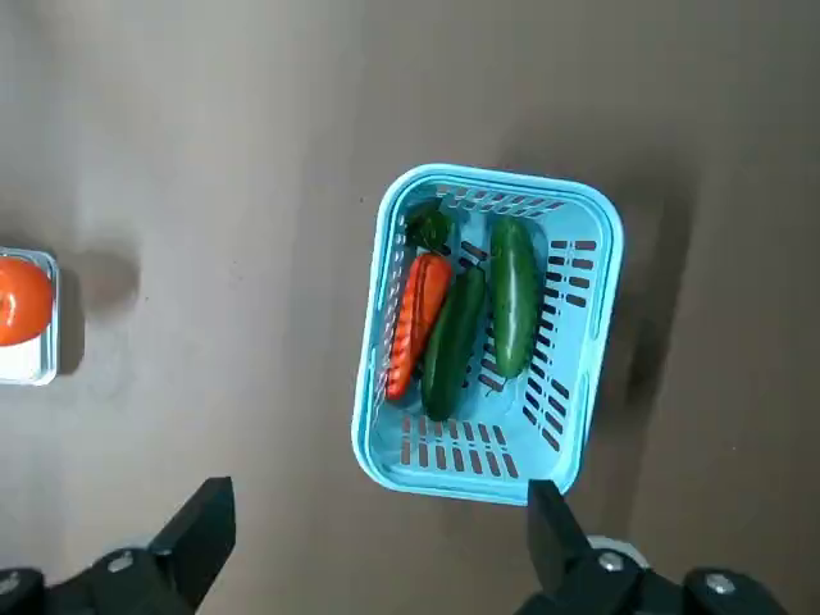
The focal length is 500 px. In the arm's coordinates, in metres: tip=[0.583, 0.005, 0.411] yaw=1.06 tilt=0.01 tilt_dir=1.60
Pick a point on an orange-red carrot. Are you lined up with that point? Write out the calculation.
Orange-red carrot: pixel (414, 319)
Going straight down, the gripper lands at: (402, 321)
Offset right in the image ≈ 0.012 m
Offset up in the image ≈ 0.003 m
Image right, in the arm's axes = (cos(yaw), sin(yaw)) = (cos(1.06), sin(1.06)) = (0.489, 0.872)
Image up, in the arm's axes = (-sin(yaw), cos(yaw)) = (-0.872, 0.489)
Move = offset right × image right + offset up × image up = 0.012 × (0.489, 0.872) + 0.003 × (-0.872, 0.489) = (0.003, 0.012) m
Goal = tip + move = (0.583, 0.005) + (0.003, 0.012) = (0.586, 0.017) m
Length of the move = √(0.003² + 0.012²) = 0.012 m
Lined up (within 0.02 m)? 0.012 < 0.02, so yes
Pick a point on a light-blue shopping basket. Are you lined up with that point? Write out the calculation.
Light-blue shopping basket: pixel (460, 454)
Going straight down, the gripper lands at: (402, 321)
Offset right in the image ≈ 0.056 m
Offset up in the image ≈ -0.123 m
Image right, in the arm's axes = (cos(yaw), sin(yaw)) = (cos(1.06), sin(1.06)) = (0.489, 0.872)
Image up, in the arm's axes = (-sin(yaw), cos(yaw)) = (-0.872, 0.489)
Move = offset right × image right + offset up × image up = 0.056 × (0.489, 0.872) + (-0.123) × (-0.872, 0.489) = (0.135, -0.011) m
Goal = tip + move = (0.583, 0.005) + (0.135, -0.011) = (0.718, -0.006) m
Length of the move = √(0.135² + (-0.011)²) = 0.135 m
Lined up (within 0.02 m)? 0.135 ≥ 0.02, so no
